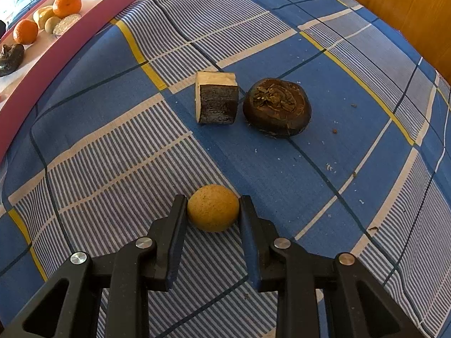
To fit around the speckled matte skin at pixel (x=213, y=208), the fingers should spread 26 mm.
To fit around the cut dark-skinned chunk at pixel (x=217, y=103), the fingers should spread 25 mm.
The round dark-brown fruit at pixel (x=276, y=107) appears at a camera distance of 129 mm.
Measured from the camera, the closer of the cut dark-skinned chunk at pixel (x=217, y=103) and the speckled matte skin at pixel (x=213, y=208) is the speckled matte skin.
